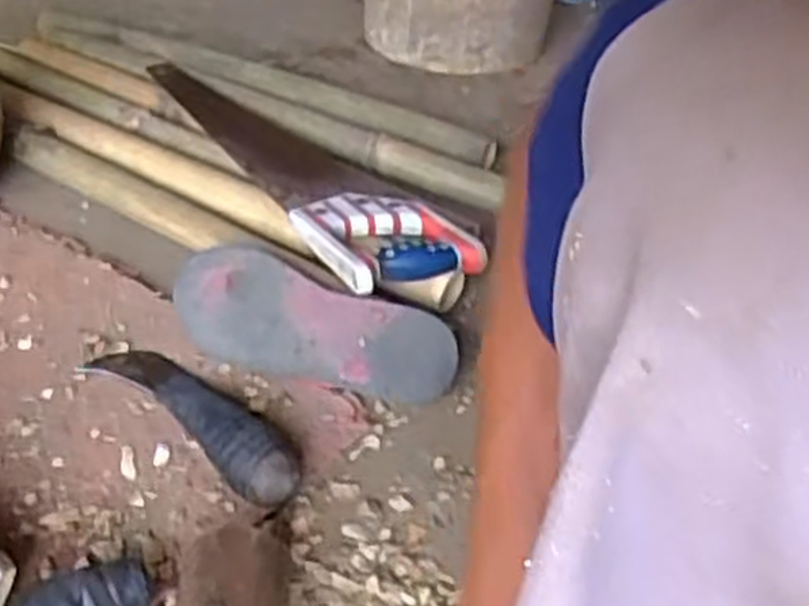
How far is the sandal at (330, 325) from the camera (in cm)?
77.9
